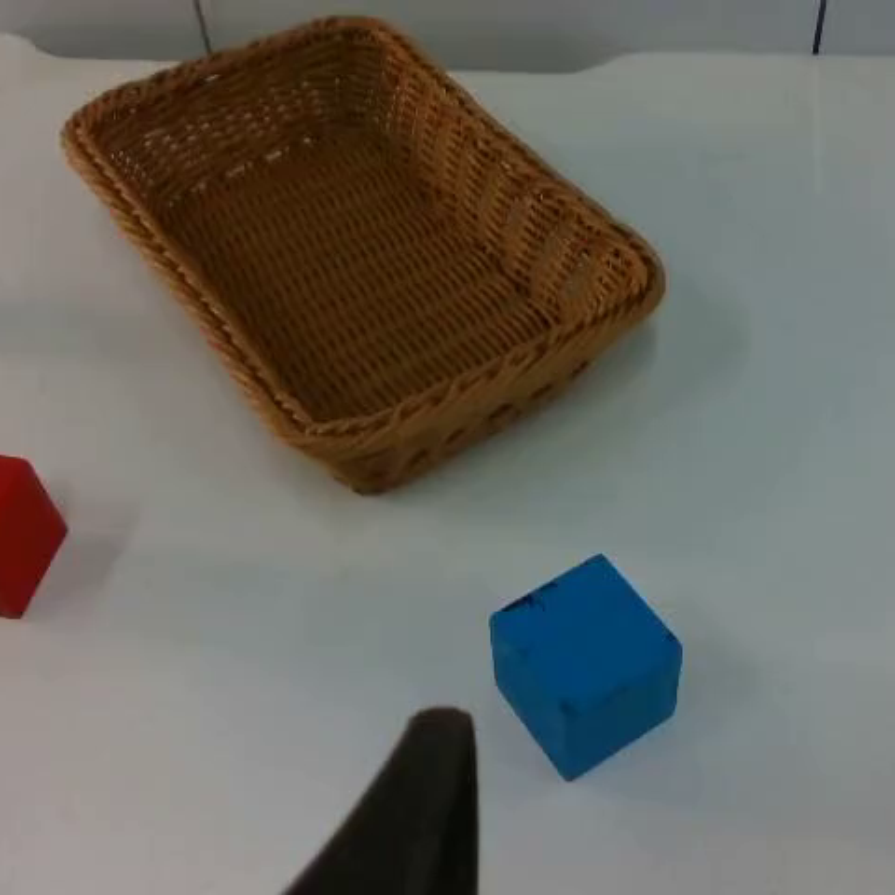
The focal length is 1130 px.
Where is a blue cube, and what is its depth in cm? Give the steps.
Position in the image: (584, 662)
Opposite edges: (537, 588), (638, 738)
Size in pixels = √((638 − 537)² + (738 − 588)²) = 181 px
Real size ≈ 6.8 cm
Depth = focal length × real size ÷ size in pixels = 1130 × 6.8 ÷ 181 = 42.5 cm
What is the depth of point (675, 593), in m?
0.467
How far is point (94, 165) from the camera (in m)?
0.555
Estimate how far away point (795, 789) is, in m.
0.413
